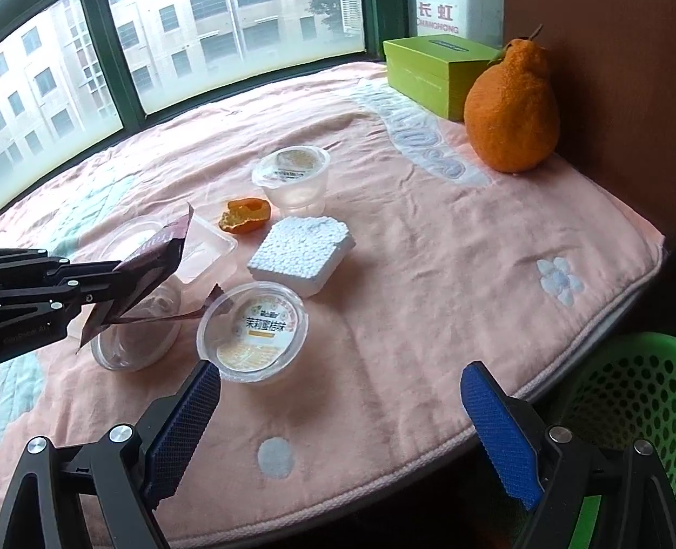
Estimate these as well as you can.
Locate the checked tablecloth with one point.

Checked tablecloth not visible.

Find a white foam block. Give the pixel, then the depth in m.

302,252, 0.229 m

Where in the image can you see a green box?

437,69

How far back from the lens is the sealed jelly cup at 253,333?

0.201 m.

